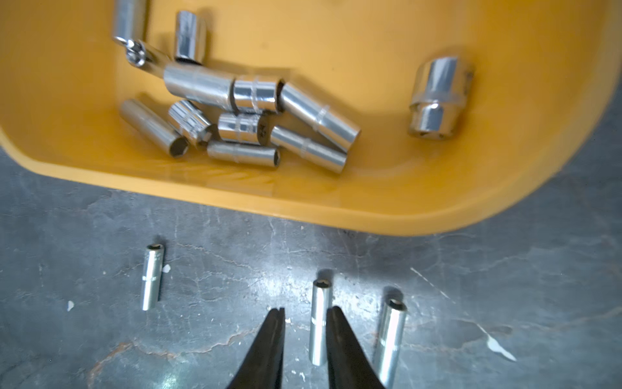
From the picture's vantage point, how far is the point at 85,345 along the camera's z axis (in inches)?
7.81

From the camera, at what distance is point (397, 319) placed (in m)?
0.120

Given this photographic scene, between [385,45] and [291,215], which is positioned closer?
[291,215]

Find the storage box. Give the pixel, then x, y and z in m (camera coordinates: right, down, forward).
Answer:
(302,206), at (-0.001, 0.004, 0.071)

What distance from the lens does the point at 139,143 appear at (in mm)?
154

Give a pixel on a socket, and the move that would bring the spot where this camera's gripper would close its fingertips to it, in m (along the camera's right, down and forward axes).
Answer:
(319, 302), offset (0.008, 0.010, 0.035)

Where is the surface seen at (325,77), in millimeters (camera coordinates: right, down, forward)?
(12, -63, 127)

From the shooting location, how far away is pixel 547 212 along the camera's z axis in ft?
0.359

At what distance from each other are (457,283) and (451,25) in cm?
12.8

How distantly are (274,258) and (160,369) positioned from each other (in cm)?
13.9

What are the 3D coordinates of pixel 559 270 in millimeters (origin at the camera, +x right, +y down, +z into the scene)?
(129, 36, 110)

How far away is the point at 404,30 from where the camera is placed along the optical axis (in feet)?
0.379

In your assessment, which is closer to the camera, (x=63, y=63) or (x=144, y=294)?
(x=63, y=63)

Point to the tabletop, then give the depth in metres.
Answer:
(201, 336), 0.166 metres

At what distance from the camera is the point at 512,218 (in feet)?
0.371

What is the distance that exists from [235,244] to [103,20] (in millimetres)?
166

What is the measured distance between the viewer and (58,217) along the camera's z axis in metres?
0.196

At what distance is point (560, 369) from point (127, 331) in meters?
0.293

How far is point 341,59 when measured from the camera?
0.124 meters
